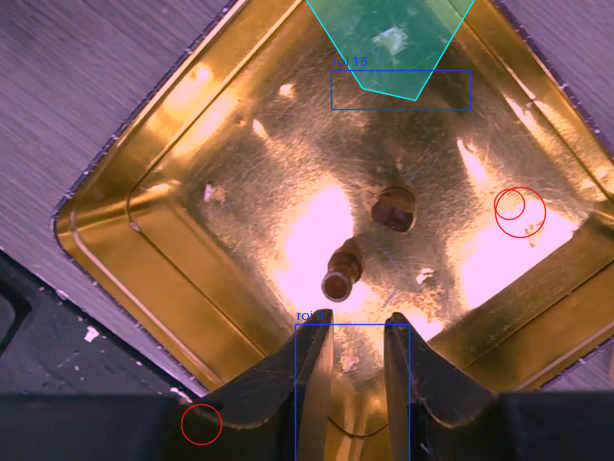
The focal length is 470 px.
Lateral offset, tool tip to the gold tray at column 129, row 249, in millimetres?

Left: 100mm

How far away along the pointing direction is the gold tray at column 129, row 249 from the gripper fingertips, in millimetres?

54mm

